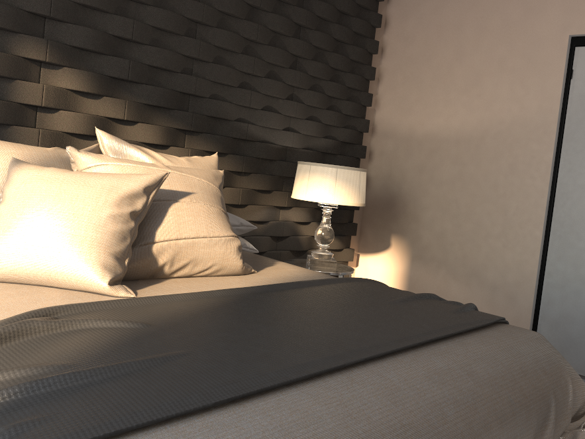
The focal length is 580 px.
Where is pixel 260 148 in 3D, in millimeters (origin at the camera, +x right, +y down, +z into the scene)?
(-199, -442, 3671)

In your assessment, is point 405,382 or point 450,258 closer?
point 405,382

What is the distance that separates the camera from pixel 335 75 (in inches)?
162

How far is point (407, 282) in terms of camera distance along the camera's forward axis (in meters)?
4.33

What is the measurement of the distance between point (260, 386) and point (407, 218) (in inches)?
129

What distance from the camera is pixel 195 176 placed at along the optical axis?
2284 millimetres

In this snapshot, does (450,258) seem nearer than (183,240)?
No

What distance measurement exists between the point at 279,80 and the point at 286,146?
435 mm

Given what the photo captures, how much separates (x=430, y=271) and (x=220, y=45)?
7.00 feet

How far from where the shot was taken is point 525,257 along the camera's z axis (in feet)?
12.1

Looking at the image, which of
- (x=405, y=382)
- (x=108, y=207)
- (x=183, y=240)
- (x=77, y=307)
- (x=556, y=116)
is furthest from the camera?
(x=556, y=116)

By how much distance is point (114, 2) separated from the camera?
9.48 ft

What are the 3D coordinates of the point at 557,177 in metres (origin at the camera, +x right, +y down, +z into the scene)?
(1.69, -0.27, 3.58)

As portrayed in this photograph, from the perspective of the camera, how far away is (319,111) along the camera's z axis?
4.04m

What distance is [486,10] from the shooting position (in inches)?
153

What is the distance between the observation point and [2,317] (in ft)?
4.96

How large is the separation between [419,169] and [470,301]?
3.37 ft

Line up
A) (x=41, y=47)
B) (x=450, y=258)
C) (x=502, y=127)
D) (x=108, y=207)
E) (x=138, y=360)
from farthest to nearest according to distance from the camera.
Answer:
(x=450, y=258), (x=502, y=127), (x=41, y=47), (x=108, y=207), (x=138, y=360)

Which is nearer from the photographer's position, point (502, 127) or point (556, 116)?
point (556, 116)

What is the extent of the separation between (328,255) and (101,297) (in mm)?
1987

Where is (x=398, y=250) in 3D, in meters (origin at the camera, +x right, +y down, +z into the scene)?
(0.81, 0.23, 4.39)

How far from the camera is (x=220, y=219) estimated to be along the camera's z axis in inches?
87.4

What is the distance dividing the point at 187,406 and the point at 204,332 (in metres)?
0.37
